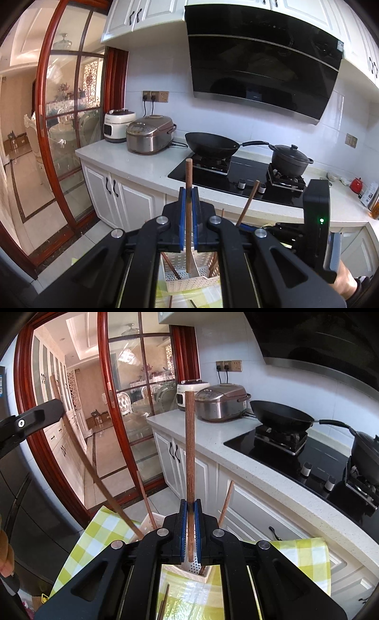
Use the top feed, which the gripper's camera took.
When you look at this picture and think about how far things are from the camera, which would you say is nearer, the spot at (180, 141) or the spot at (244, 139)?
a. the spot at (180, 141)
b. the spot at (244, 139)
b
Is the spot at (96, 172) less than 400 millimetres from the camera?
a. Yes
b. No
b
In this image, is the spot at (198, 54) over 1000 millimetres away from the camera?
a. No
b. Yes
a
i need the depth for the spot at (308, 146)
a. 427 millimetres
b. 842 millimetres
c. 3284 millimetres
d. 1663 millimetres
b
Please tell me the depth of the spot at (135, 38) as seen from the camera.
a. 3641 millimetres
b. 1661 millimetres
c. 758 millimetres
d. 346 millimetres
c
